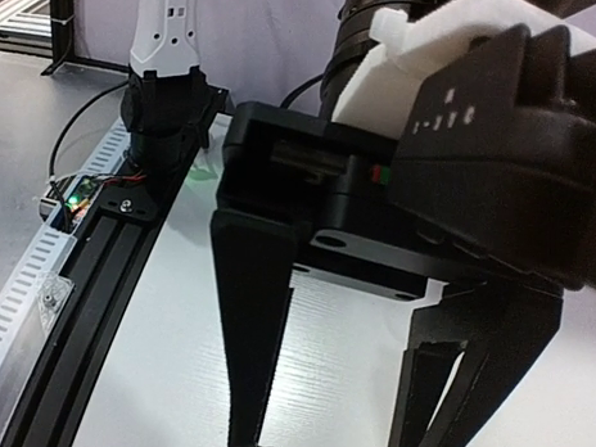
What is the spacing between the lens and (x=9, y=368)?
0.319 m

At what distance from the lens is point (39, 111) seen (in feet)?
1.800

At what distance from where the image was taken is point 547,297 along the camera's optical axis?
98 millimetres

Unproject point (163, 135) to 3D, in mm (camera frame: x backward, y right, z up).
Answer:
(-468, -148, 99)

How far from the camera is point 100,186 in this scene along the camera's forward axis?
488mm

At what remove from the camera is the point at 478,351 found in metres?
0.102

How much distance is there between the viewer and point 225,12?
0.579 meters

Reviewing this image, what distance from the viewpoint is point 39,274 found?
0.390 meters

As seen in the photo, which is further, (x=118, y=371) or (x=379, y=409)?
(x=379, y=409)

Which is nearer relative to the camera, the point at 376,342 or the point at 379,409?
the point at 379,409

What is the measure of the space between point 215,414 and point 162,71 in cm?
32.6

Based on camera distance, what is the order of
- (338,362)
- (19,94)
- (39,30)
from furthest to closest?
(39,30), (19,94), (338,362)

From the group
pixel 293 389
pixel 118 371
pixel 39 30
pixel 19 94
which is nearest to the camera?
pixel 118 371

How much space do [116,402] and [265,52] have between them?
507mm

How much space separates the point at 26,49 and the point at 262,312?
0.807m

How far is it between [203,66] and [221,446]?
1.774ft

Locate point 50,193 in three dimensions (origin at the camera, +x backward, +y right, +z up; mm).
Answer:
(-461, -290, 38)

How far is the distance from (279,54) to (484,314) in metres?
0.582

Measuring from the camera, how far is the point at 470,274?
0.104m

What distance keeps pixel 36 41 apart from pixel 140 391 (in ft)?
2.226

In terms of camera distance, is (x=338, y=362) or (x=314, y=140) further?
(x=338, y=362)

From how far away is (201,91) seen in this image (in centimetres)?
45.1

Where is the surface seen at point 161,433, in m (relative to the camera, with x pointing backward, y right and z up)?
(-0.330, -0.113, -0.178)
